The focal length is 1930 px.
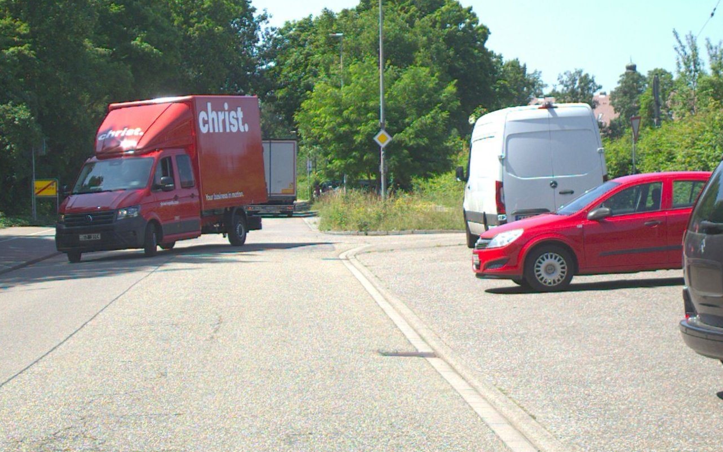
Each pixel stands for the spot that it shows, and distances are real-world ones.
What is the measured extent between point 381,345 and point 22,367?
12.2ft

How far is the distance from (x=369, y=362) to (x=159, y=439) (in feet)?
17.2

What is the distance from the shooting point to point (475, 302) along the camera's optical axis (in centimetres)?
2336

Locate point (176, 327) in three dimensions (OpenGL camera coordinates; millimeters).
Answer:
(-1927, -1056, -20093)

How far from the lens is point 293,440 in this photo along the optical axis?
459 inches

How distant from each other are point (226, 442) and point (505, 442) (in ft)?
5.47

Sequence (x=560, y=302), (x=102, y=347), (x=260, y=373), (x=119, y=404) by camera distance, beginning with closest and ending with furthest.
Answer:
1. (x=119, y=404)
2. (x=260, y=373)
3. (x=102, y=347)
4. (x=560, y=302)

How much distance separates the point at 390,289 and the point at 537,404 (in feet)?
45.1

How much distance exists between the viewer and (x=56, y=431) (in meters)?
12.0

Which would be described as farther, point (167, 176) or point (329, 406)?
point (167, 176)

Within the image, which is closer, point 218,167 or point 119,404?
point 119,404

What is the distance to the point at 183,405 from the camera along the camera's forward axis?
13.2 meters

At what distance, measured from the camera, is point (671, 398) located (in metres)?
13.3

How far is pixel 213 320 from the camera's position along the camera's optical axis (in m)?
21.0

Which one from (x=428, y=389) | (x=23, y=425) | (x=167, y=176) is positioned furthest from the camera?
(x=167, y=176)

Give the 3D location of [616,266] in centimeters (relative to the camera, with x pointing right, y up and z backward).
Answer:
(327, -51, -2492)

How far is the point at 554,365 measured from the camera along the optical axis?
16.0 meters

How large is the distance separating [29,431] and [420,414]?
261 centimetres

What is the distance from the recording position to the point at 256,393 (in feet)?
46.1

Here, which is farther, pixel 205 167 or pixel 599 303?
pixel 205 167

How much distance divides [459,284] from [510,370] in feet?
36.7

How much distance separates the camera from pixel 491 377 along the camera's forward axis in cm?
1521

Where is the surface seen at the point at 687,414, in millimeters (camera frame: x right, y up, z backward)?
(2077, -1196, -12414)
